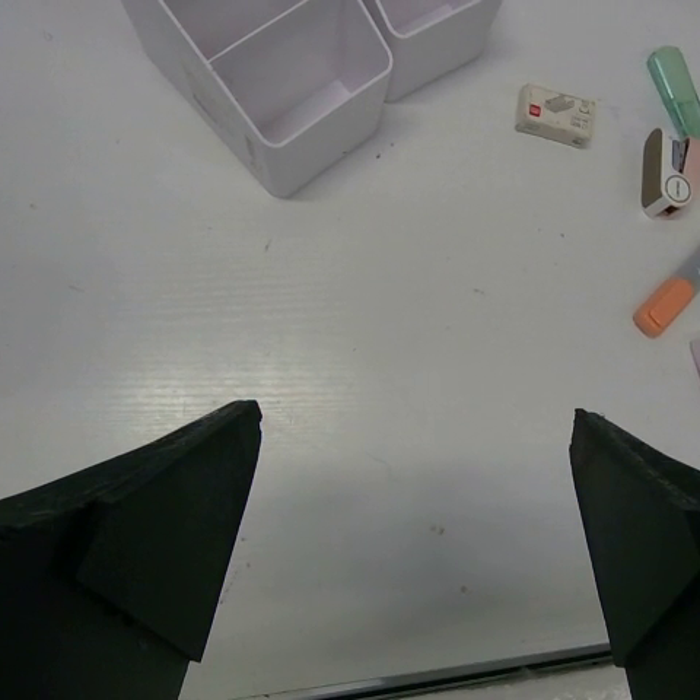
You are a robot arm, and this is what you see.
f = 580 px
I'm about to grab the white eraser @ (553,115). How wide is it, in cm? It measures about 3.2 cm.
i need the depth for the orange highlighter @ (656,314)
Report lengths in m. 0.401 m from the camera.
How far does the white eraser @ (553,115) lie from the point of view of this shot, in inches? That's 16.1 in.
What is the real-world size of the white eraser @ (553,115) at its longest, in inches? That's around 2.2 in.
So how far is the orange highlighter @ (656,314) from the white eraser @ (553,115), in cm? I get 15.9 cm.
